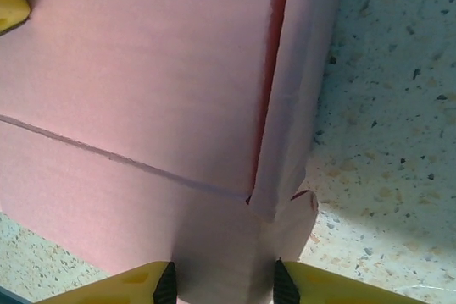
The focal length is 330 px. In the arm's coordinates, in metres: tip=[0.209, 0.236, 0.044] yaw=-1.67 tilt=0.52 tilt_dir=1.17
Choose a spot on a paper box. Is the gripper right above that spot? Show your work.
Paper box: pixel (135, 125)
Where the gripper would land: (224, 278)
Offset right in the image ≈ -0.025 m
Offset up in the image ≈ 0.042 m
Image right, in the arm's axes = (cos(yaw), sin(yaw)) = (cos(-1.67), sin(-1.67)) = (-0.099, -0.995)
Image up, in the arm's axes = (-sin(yaw), cos(yaw)) = (0.995, -0.099)
Move = offset right · image right + offset up · image up = -0.025 · (-0.099, -0.995) + 0.042 · (0.995, -0.099) = (0.044, 0.021) m
New position = tip + move = (0.209, 0.236) + (0.044, 0.021) = (0.253, 0.257) m
Distance to move = √(0.044² + 0.021²) = 0.049 m
Lined up (within 0.02 m)? 0.049 ≥ 0.02, so no
